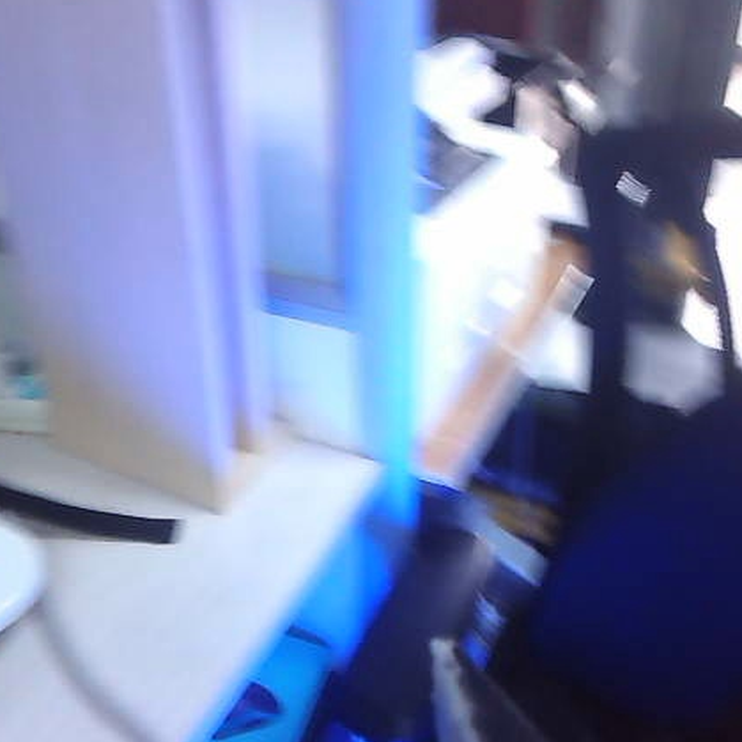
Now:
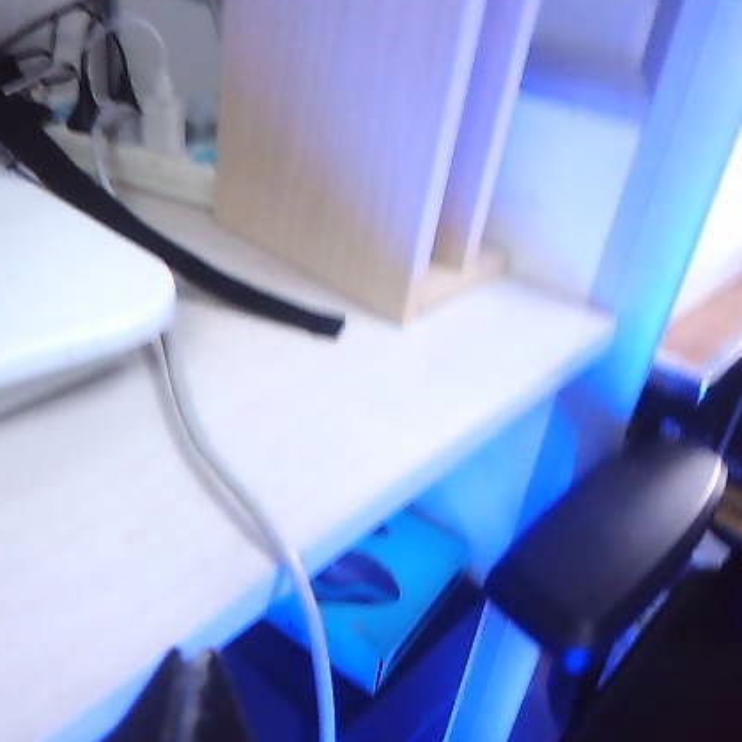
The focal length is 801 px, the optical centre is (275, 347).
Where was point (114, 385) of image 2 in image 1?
[9, 640]
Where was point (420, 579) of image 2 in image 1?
[297, 695]
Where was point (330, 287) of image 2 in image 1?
[161, 490]
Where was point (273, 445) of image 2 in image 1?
[143, 660]
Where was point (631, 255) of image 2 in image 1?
[377, 415]
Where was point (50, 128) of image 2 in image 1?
out of view
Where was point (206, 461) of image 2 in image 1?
[94, 692]
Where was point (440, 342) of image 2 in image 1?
[254, 521]
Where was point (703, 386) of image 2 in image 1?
[457, 487]
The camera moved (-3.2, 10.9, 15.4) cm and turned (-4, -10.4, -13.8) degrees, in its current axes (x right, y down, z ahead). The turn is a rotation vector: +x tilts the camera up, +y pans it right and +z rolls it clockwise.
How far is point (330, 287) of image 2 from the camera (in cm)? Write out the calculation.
In image 1: (161, 490)
Lens distortion: small
With the camera's turn undone = (161, 490) rotated by (4, 10.4, 13.8) degrees = (283, 419)
Disparity in y = 419 - 287 = 132 px
Pixels from centre = 419 - 347 = 72 px
Depth = (focal length · move down - pixels from centre · move ahead) / disparity = (801 · 10.9 - 72 · 15.4) / 132 = (8730.9 - 1108.8) / 132 = 7622.1 / 132 = 57.7 cm
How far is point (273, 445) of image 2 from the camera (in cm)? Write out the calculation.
In image 1: (143, 660)
Lens distortion: small
With the camera's turn undone = (143, 660) rotated by (4, 10.4, 13.8) degrees = (229, 570)
Disparity in y = 570 - 445 = 125 px
Pixels from centre = 570 - 347 = 223 px
Depth = (focal length · move down - pixels from centre · move ahead) / disparity = (801 · 10.9 - 223 · 15.4) / 125 = (8730.9 - 3434.2) / 125 = 5296.7 / 125 = 42.4 cm
